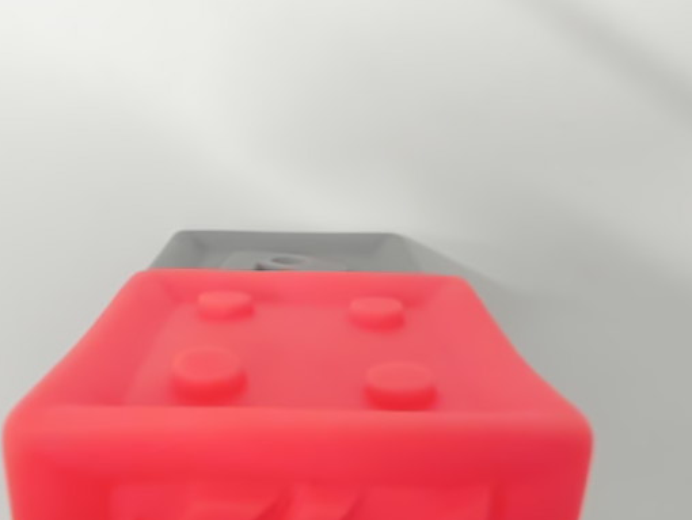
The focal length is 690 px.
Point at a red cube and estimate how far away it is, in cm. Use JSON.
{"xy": [257, 444], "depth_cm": 6.6}
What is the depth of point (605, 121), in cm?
15.6
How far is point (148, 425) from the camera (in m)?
0.065
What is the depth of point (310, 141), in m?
0.158
